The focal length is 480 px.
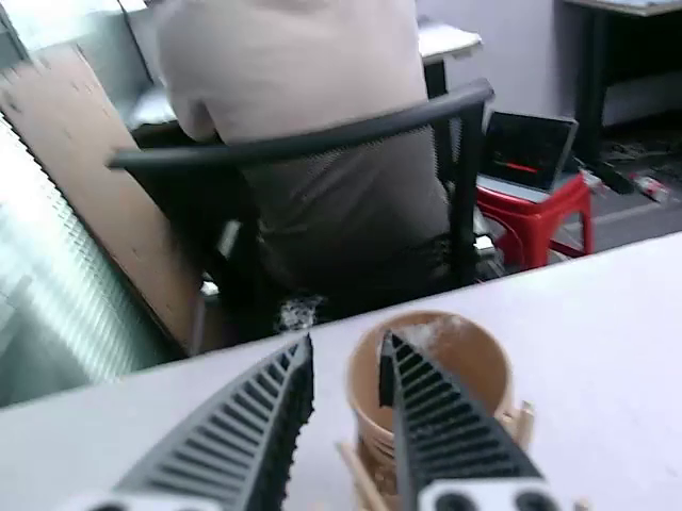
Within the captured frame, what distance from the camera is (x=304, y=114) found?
2.040ft

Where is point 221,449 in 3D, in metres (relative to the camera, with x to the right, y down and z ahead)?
(-0.022, 0.035, 0.087)

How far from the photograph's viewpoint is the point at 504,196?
4.324ft

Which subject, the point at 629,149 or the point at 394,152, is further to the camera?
the point at 629,149

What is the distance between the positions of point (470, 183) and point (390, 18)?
246 millimetres

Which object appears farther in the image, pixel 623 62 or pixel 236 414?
pixel 623 62

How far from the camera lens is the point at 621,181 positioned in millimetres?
1923

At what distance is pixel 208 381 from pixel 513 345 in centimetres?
30.9

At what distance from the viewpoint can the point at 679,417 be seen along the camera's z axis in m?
0.354

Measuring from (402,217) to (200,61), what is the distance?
351mm

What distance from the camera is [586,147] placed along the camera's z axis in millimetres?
2079

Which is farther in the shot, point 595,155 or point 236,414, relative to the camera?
point 595,155

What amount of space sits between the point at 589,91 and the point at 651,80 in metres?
0.360

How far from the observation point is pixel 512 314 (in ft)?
1.564

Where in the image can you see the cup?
(468,357)

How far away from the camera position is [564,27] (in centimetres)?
193.6

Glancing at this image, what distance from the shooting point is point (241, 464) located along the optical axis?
0.085 m

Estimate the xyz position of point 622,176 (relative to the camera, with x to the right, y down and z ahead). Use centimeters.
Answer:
(113.3, -33.1, 195.4)
